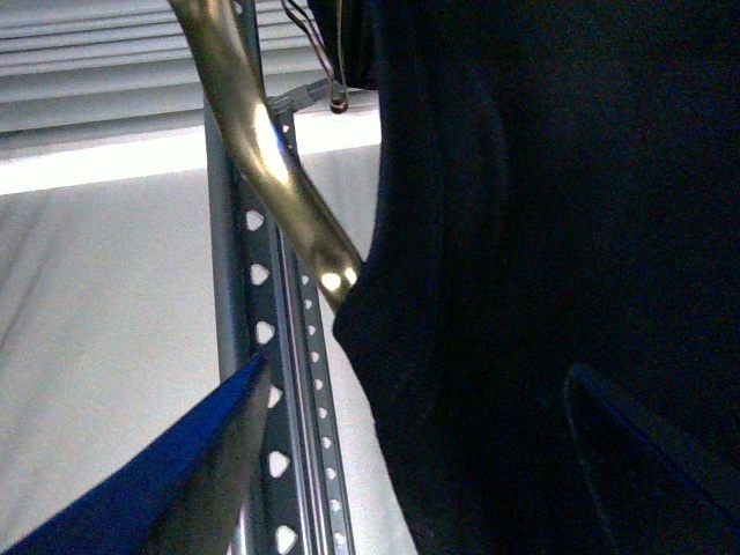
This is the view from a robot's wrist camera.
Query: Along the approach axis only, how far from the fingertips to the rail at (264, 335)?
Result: 25.1 centimetres.
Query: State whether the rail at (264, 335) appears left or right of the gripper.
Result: Left.
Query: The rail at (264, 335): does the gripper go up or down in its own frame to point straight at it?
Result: Down.
